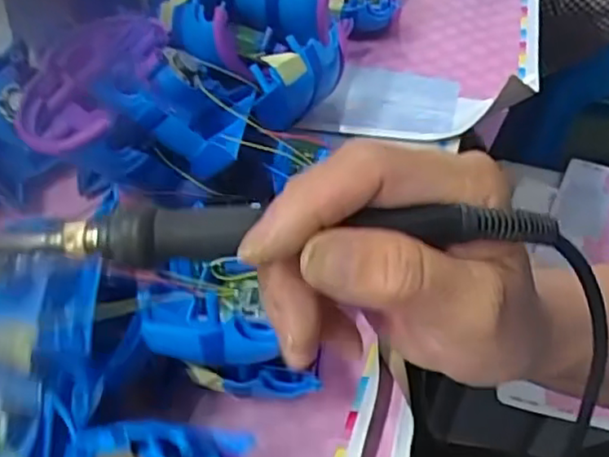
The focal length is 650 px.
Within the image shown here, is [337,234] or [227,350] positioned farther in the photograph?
[227,350]

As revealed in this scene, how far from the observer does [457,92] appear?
1.533 ft

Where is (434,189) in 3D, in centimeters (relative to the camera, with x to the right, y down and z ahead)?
(4.0, -1.2, 20.7)

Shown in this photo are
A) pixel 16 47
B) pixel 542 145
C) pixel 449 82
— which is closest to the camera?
pixel 16 47

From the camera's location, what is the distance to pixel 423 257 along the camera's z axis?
19.9 cm

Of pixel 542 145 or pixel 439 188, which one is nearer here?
pixel 439 188

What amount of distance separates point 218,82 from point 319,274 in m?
0.223

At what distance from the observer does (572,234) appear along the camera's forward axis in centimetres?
103.9

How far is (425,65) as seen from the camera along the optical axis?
498mm

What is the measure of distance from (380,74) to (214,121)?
0.555 ft

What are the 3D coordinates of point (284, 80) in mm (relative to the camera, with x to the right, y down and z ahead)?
(-11, -85, 375)

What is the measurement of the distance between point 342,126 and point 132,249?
256mm

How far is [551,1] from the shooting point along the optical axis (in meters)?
0.991

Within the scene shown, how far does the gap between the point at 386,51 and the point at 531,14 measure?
5.38 inches

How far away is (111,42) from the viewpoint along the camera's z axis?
372 millimetres

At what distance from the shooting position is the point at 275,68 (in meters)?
0.371

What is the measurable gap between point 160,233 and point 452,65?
358 millimetres

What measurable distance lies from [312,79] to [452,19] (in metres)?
0.216

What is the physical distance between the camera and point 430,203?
0.208 meters

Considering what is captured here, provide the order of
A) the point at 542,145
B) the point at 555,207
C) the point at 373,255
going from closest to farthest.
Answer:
the point at 373,255
the point at 555,207
the point at 542,145

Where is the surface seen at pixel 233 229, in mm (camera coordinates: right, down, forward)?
(-23, 0, 213)

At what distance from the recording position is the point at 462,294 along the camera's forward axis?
0.665ft
